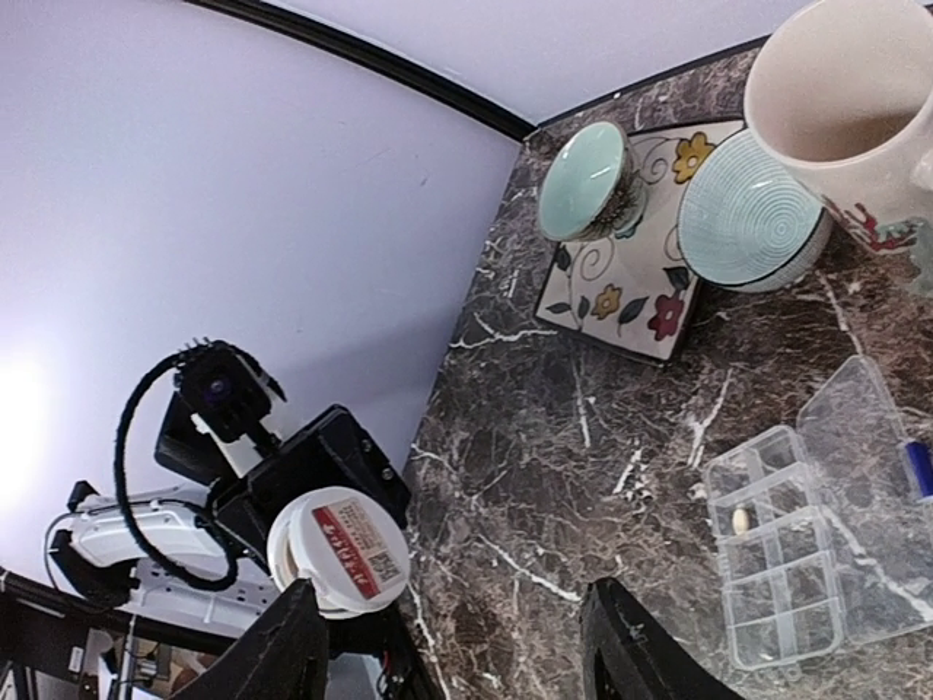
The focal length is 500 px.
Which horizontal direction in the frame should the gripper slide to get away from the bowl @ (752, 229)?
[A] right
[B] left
[B] left
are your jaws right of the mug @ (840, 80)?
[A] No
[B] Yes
[A] No
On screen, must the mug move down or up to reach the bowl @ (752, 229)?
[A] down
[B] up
[A] down
